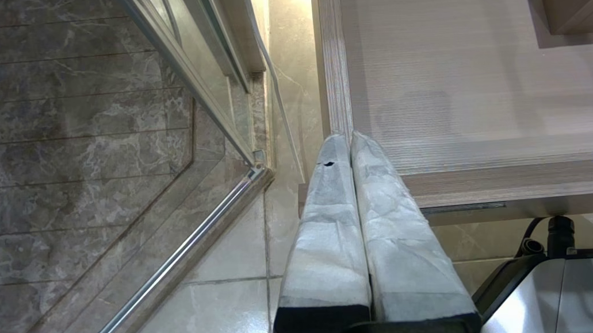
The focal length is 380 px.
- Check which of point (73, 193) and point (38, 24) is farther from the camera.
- Point (38, 24).
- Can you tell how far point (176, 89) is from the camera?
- 63.8 cm.
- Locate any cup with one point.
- I don't see any cup in this image.
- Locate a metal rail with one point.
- (177, 260)
